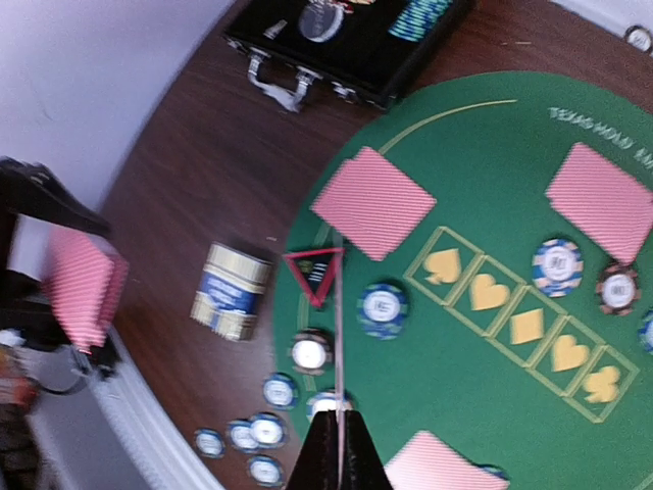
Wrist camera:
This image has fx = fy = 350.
**Quick one: depth of point column 386, row 296 (centimetres)? Return JSON.**
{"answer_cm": 29.4}

**At what distance from the camera does point column 591, row 227 appear (centimetres)? Return JSON.**
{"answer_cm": 23.6}

**What depth does the camera see point column 102, row 75 at (centimetres)? Return JSON.**
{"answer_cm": 44.5}

**Depth estimate for point column 131, row 475, please. (Unit: centimetres) Return JSON.**
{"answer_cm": 40.9}

**At what distance from the camera does point column 610, row 167 appear (centimetres)? Return JSON.**
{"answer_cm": 23.2}

**Tell me how far into the scene point column 228, row 459 sits, measured from the camera. (Unit: centimetres) Return JSON.**
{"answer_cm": 34.4}

